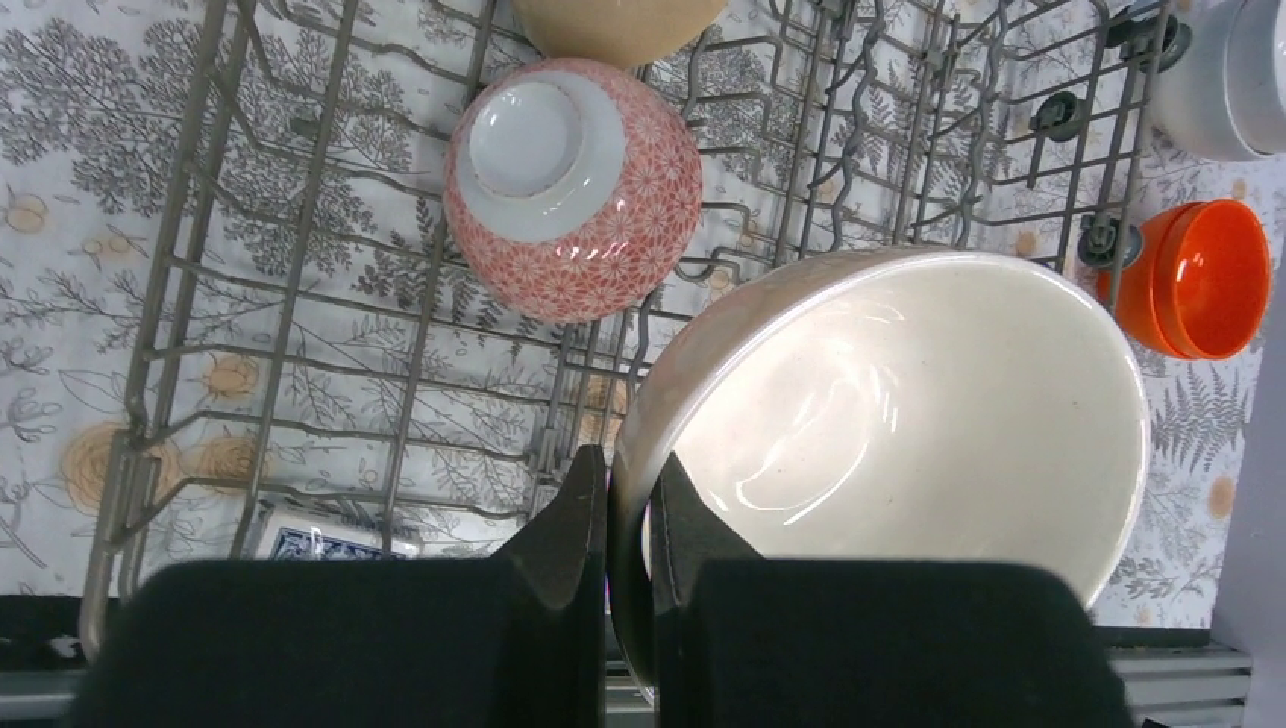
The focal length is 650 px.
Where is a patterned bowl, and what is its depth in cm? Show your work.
Pixel: (573, 163)
Edge pixels: (478, 97), (661, 279)
Size in pixels = sqrt((661 - 478)^2 + (279 - 97)^2) = 258 px
True size ≈ 10.0 cm
Distance = focal length * true size / size in pixels = 650 * 10.0 / 258 = 25.2 cm
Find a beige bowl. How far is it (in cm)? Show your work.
Pixel: (622, 34)
Edge pixels: (526, 34), (698, 34)
Size in pixels = 698 - 526 = 172 px
True size ≈ 7.7 cm
Distance = focal length * true size / size in pixels = 650 * 7.7 / 172 = 29.1 cm
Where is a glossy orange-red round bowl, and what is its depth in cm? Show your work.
Pixel: (1212, 284)
Edge pixels: (1211, 202), (1211, 358)
Size in pixels = 358 - 202 = 156 px
True size ≈ 11.0 cm
Distance = focal length * true size / size in pixels = 650 * 11.0 / 156 = 45.8 cm
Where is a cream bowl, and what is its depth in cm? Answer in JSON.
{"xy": [895, 402], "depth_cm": 17.7}
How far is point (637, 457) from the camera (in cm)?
11.1
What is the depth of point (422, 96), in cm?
30.5
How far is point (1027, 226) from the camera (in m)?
0.470
